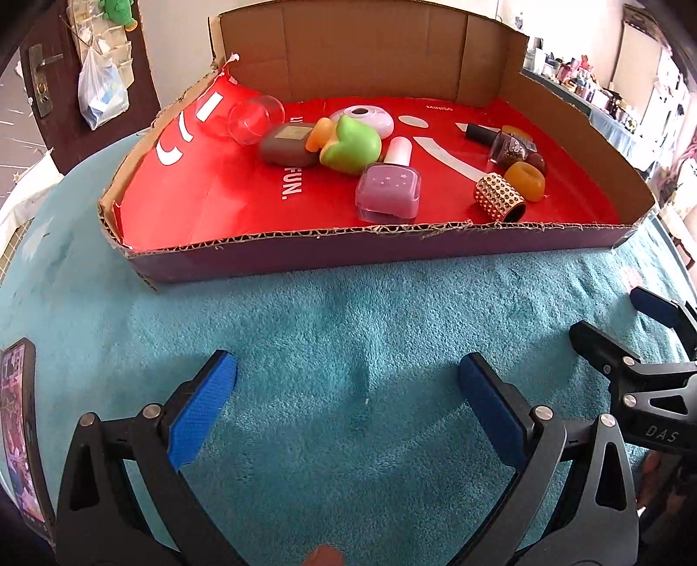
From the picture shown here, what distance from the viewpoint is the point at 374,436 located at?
91 millimetres

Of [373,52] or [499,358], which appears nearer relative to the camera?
[499,358]

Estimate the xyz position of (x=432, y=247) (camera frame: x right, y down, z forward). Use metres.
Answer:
(0.039, -0.014, 0.117)

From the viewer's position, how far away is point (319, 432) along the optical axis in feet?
0.302

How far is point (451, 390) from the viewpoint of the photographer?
0.101 meters

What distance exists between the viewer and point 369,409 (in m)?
0.097

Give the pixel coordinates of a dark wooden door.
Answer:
[39,78]

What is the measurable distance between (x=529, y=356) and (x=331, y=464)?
4.12 inches

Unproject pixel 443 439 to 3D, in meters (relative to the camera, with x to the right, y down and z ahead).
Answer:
(0.039, 0.065, 0.089)

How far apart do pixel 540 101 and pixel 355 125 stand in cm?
24.5

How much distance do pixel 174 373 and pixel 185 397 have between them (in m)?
0.041

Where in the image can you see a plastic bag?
[102,93]

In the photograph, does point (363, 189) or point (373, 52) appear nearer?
point (363, 189)

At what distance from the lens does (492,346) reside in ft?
0.366

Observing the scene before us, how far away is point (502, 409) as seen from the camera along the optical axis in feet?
0.222

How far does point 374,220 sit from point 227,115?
17.8 centimetres

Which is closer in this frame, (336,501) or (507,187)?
(336,501)

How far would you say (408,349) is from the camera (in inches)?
4.41

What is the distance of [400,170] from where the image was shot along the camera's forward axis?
0.480 ft
